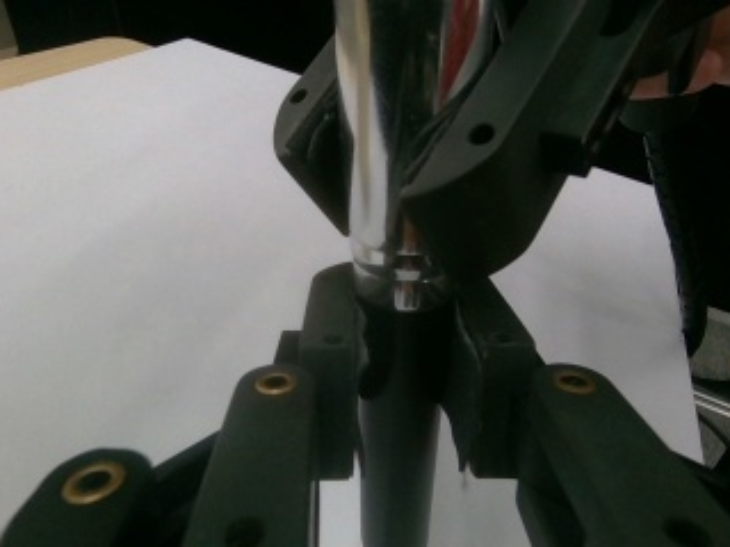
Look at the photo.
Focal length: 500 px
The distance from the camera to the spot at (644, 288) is thirty-two centimetres.
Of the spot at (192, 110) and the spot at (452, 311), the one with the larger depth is the spot at (192, 110).
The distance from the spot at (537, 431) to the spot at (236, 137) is thirty-five centimetres.
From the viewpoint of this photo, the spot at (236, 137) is thirty-seven centimetres away.
